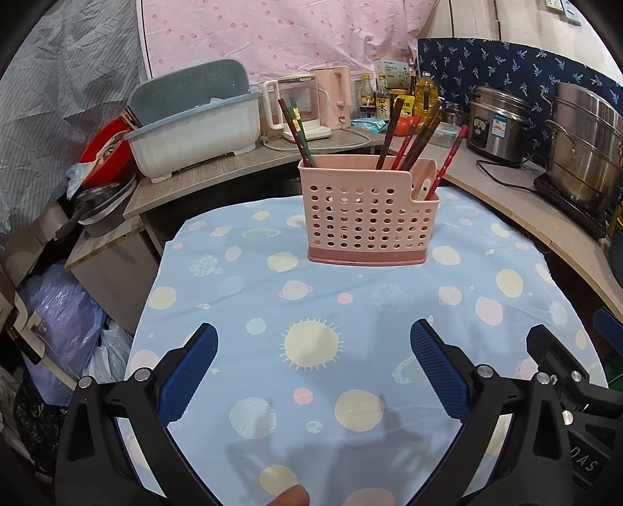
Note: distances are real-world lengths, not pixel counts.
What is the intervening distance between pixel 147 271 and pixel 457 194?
0.919m

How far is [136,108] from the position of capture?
500mm

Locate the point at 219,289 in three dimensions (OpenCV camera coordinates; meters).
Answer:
(-0.136, 0.054, 0.333)

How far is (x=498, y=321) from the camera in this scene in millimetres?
240

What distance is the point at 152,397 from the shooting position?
0.051m

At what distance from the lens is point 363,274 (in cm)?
33.6

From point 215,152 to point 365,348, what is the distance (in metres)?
0.635

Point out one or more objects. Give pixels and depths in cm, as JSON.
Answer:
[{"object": "blue planet-print cloth", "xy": [311, 311], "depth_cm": 29.3}, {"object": "grey dish tub", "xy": [194, 124], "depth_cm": 51.5}, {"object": "pink perforated utensil holder", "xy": [368, 211], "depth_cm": 29.7}]

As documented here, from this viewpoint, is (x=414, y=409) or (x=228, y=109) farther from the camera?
(x=228, y=109)

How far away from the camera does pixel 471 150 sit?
697 mm

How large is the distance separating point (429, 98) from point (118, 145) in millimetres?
1154

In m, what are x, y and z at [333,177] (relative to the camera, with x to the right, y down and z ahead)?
(0.026, -0.089, 0.276)

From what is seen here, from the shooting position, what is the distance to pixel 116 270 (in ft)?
1.879

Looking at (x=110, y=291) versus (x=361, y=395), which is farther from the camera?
(x=110, y=291)

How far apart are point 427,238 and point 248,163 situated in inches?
18.66

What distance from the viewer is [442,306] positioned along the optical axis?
0.276m

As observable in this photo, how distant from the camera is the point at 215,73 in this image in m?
0.574

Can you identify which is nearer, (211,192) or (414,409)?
(414,409)
